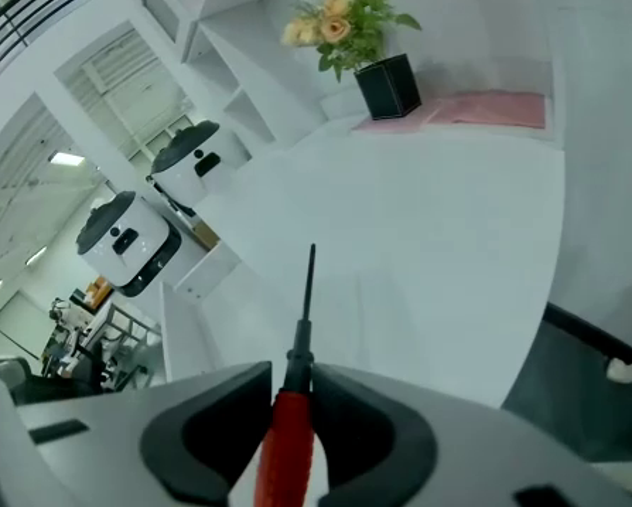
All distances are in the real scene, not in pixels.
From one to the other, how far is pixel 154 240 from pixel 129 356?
2.010 metres

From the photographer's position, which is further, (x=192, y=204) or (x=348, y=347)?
(x=192, y=204)

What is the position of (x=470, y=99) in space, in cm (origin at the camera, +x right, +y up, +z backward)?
(32.4, 31.8, -34.5)

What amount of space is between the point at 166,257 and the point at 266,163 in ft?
3.098

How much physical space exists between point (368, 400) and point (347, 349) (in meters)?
0.097

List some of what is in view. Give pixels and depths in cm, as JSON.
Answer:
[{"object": "screwdriver", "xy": [287, 446], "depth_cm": 8.4}]

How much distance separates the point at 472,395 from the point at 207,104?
1.942 m

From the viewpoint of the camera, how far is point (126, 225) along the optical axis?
94.5 cm

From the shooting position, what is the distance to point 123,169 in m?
1.323

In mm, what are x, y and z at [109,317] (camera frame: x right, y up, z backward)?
(-2283, -699, -1691)

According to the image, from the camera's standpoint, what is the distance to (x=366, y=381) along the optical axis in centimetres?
8.6

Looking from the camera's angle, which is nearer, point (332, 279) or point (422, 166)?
point (332, 279)

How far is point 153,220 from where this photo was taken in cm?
109.6

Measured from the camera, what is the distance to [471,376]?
0.112 metres

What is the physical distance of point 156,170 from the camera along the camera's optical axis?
1.049 m

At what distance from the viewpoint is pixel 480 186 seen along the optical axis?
0.210 m

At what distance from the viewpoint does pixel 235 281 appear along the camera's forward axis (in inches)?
21.03
